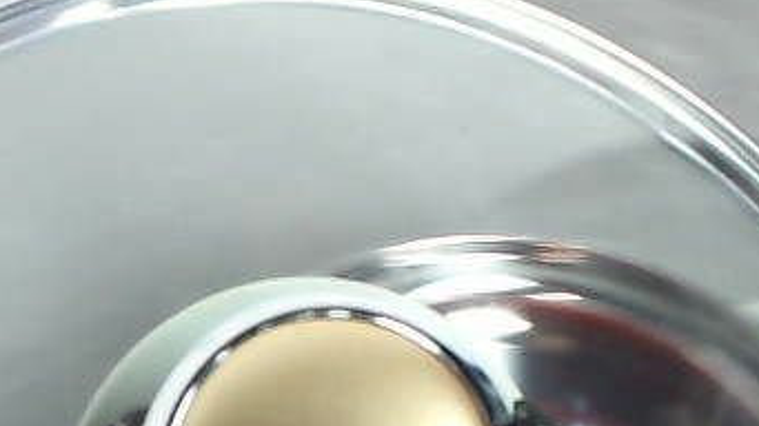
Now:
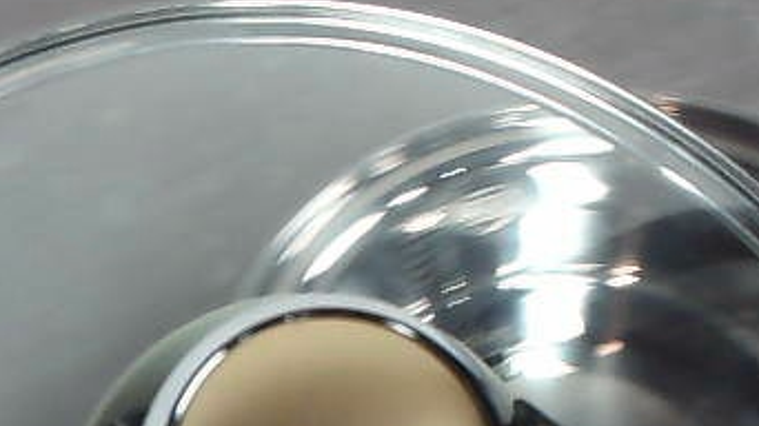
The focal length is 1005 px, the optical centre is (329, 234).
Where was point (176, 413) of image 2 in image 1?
moved
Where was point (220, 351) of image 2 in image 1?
moved
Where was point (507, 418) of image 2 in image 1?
on the gripper
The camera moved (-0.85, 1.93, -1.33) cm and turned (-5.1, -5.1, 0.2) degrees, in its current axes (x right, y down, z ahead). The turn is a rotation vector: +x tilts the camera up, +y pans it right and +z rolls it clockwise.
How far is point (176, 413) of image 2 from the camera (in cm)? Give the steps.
Match in image 1: it moved, so can't triangulate
Depth: about 11.2 cm
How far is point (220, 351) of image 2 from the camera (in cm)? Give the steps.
Match in image 1: it moved, so can't triangulate
Depth: about 11.5 cm
